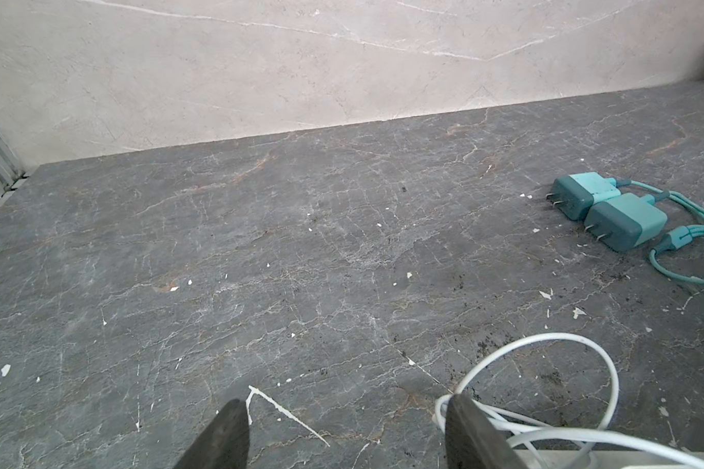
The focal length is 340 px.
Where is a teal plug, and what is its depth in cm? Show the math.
Position in the image: (626, 219)
Endpoints: (626, 193), (626, 251)
Size in pixels = 251 - 193 = 58 px
True size ≈ 5.4 cm
Depth = focal length · true size / size in pixels = 340 · 5.4 / 58 = 31.7 cm
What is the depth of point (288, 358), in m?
0.259
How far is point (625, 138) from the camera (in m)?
0.445
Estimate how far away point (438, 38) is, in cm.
50.1
